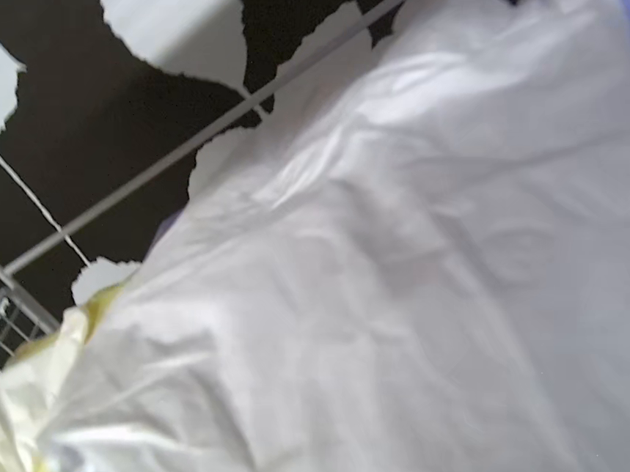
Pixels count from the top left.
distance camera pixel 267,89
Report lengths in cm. 32.3 centimeters, roughly.
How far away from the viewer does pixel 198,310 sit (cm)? Close to 7.9 centimeters.
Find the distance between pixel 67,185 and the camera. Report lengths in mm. 376 millimeters or so.
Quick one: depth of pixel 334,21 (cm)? Somewhere near 30.2 centimeters.
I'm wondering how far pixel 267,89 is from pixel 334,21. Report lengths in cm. About 5.3 centimeters apart.
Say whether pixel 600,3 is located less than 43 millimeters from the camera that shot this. nope
